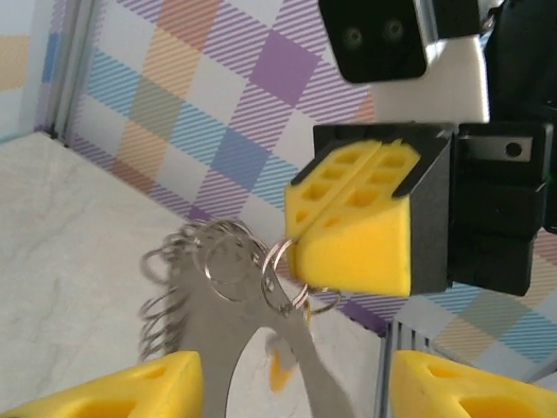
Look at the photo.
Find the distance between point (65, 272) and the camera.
54.5 cm
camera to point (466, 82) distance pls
17.0 cm
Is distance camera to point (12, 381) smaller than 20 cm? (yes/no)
no
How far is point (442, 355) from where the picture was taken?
75.2 cm
